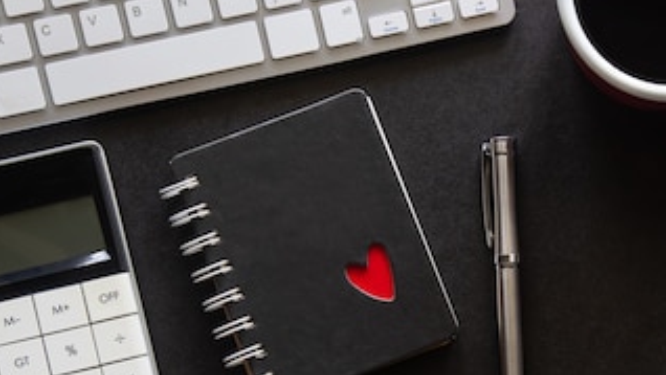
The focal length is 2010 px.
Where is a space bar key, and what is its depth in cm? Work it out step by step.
Pixel: (153, 63)
Opposite edges: (49, 84), (260, 40)
Size in the image = √((260 - 49)² + (84 - 40)²) = 216 px
Real size ≈ 9.0 cm
Depth = focal length · real size / size in the image = 2010 · 9.0 / 216 = 83.8 cm
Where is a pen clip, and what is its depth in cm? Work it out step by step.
Pixel: (486, 191)
Opposite edges: (484, 143), (489, 246)
Size in the image = √((489 - 484)² + (246 - 143)²) = 103 px
Real size ≈ 4.4 cm
Depth = focal length · real size / size in the image = 2010 · 4.4 / 103 = 85.9 cm
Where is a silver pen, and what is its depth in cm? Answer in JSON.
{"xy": [505, 271], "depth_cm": 84.6}
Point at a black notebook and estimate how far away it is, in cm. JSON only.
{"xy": [308, 250], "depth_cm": 84.1}
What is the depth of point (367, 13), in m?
0.839
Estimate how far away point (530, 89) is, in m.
0.858
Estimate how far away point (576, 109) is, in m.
0.859
